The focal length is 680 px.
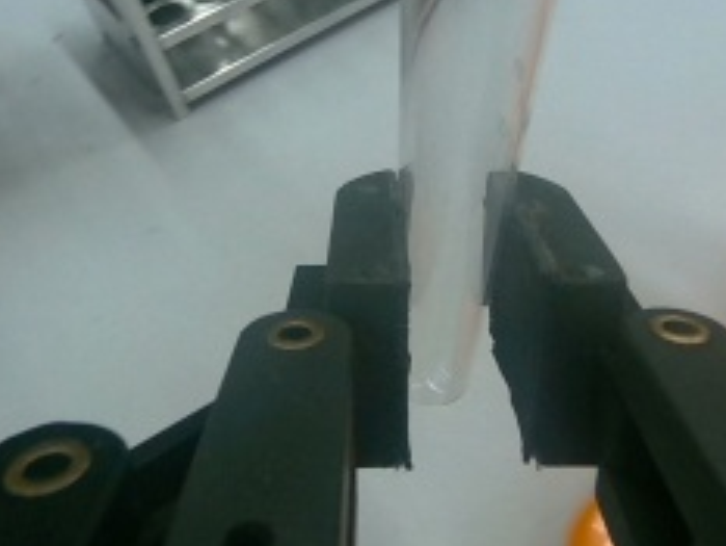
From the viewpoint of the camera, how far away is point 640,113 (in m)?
0.278

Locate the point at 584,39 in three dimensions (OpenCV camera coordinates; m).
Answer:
(0.107, -0.112, 0.315)

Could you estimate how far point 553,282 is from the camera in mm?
73

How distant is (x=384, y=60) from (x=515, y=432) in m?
0.198

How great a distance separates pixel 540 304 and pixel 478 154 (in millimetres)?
20

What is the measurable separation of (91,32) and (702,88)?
324 millimetres

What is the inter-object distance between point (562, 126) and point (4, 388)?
0.778ft

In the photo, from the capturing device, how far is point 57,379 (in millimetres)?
246

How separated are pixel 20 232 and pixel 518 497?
0.754ft

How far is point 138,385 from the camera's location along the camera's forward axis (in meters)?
0.239

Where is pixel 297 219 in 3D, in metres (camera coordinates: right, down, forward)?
(-0.026, -0.022, 0.273)

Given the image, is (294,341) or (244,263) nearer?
(294,341)

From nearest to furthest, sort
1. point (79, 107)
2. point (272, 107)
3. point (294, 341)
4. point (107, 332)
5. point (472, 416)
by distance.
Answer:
point (294, 341), point (472, 416), point (107, 332), point (272, 107), point (79, 107)

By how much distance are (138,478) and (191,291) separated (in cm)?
20.2

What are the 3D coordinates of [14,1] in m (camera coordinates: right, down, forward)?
(-0.216, -0.168, 0.420)

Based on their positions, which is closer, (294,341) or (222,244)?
(294,341)

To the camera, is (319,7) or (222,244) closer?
(222,244)

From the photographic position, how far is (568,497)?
19.2 centimetres

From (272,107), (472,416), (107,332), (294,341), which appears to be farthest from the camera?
(272,107)

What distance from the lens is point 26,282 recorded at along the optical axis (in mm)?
277

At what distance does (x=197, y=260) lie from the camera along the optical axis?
0.882ft

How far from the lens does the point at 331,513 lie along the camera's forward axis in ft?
0.165

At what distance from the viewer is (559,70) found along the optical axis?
304 mm
